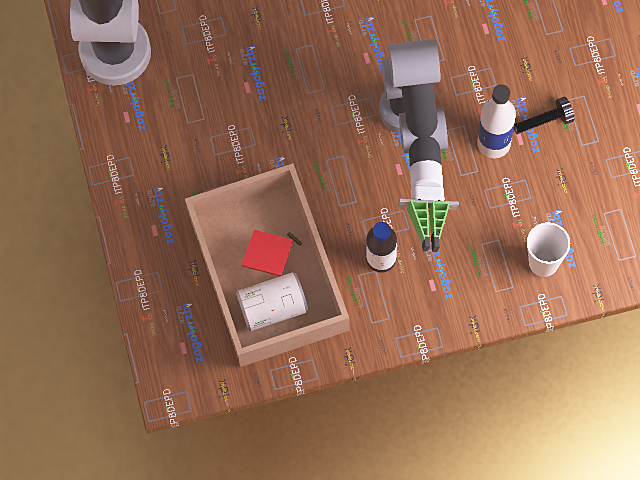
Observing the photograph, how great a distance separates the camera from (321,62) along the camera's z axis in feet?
12.67

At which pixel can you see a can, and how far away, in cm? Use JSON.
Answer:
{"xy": [271, 301], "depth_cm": 363.8}

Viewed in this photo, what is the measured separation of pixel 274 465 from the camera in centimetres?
430.4

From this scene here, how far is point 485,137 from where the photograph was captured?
3.72 m

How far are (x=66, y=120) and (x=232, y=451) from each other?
81.6 centimetres

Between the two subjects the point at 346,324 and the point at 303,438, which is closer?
the point at 346,324

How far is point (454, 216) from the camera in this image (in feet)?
12.34

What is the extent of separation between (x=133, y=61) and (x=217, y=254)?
1.285 feet

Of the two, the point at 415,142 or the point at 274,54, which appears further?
the point at 274,54

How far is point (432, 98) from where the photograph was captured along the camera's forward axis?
3.52m

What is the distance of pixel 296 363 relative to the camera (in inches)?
144.86

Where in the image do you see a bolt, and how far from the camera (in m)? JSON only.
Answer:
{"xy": [549, 116], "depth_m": 3.782}

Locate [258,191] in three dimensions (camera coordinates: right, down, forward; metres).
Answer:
(-0.109, -0.086, 3.762)

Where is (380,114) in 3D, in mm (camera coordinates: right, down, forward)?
(108, -225, 3806)

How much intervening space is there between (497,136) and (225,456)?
100.9cm

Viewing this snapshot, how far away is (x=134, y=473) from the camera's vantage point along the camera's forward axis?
4.30m

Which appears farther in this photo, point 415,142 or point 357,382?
point 357,382

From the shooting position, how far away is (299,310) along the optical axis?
365.5 centimetres

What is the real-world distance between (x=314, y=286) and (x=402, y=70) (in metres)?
0.50
